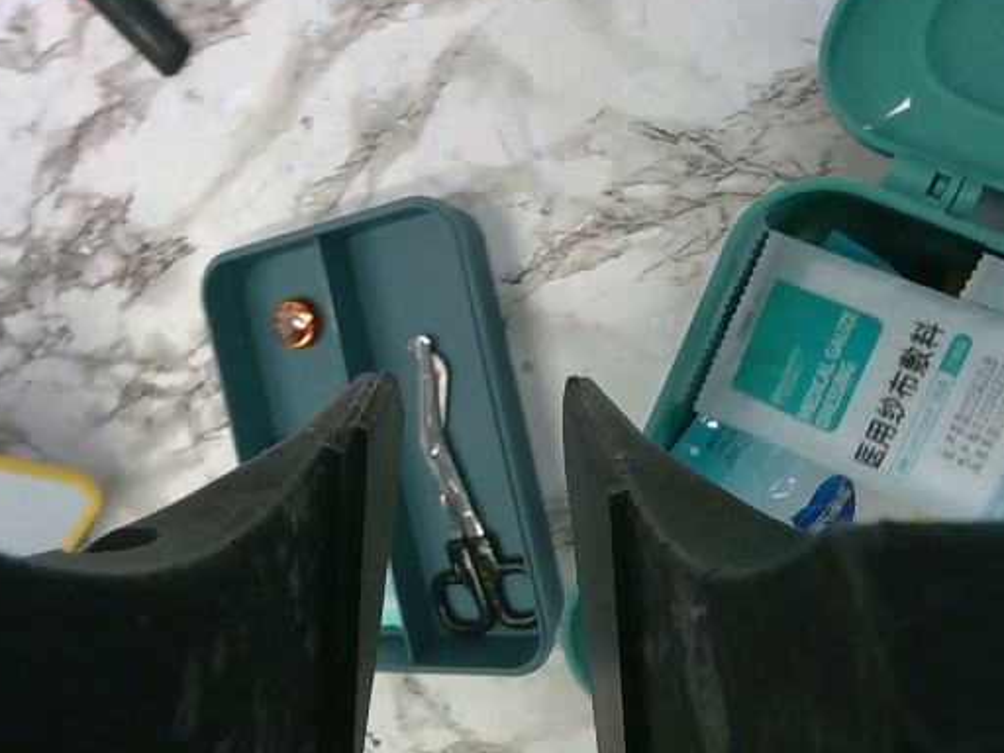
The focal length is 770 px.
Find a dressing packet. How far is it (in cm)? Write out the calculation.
Position in the image: (969, 412)
Opposite edges: (886, 492), (954, 298)
Apparent span = √((954 - 886)² + (492 - 298)²) = 206 px
Real span ≈ 5.7 cm
Depth = focal length × real span / apparent span = 770 × 5.7 / 206 = 21.3 cm
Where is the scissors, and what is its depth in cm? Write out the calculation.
Position in the image: (477, 569)
Opposite edges: (422, 335), (489, 629)
Apparent span = √((489 - 422)² + (629 - 335)²) = 302 px
Real span ≈ 14.5 cm
Depth = focal length × real span / apparent span = 770 × 14.5 / 302 = 37.0 cm
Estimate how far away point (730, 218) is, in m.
0.306
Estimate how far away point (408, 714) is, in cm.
40.0
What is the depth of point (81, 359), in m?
0.478
